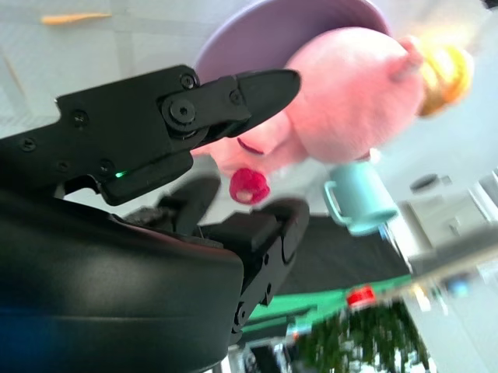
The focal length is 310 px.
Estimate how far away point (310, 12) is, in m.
0.231
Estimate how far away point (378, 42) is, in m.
0.212
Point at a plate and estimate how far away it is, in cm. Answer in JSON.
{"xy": [257, 26], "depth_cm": 23.9}
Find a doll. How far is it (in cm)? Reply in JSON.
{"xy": [350, 102], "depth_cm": 21.7}
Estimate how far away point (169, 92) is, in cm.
8.0
